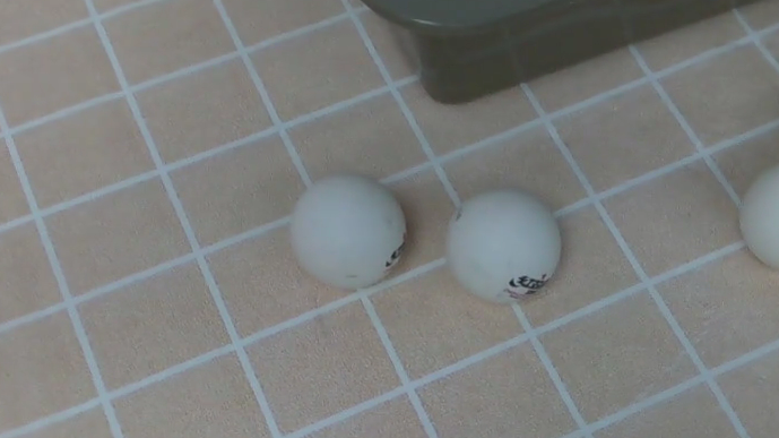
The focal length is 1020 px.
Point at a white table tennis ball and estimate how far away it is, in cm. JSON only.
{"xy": [504, 239], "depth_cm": 33.6}
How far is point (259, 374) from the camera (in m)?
0.353
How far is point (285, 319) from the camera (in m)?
0.362
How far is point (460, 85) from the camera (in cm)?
38.3
